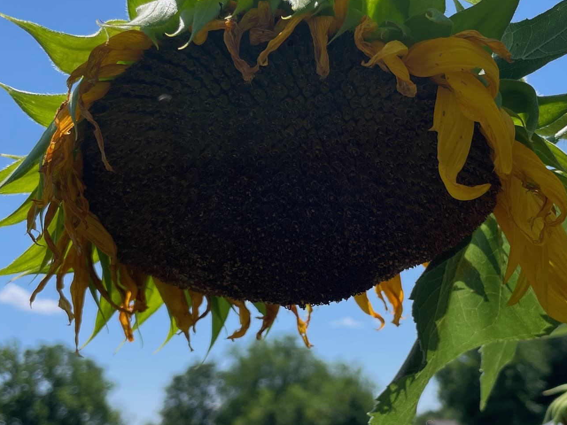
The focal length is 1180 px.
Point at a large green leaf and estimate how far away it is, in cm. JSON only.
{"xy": [450, 328], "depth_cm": 59.4}
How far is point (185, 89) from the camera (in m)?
0.556
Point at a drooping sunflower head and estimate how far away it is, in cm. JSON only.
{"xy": [277, 143], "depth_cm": 55.3}
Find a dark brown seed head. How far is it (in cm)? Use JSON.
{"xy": [275, 171], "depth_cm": 56.6}
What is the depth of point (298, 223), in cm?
58.9
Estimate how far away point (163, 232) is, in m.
0.592
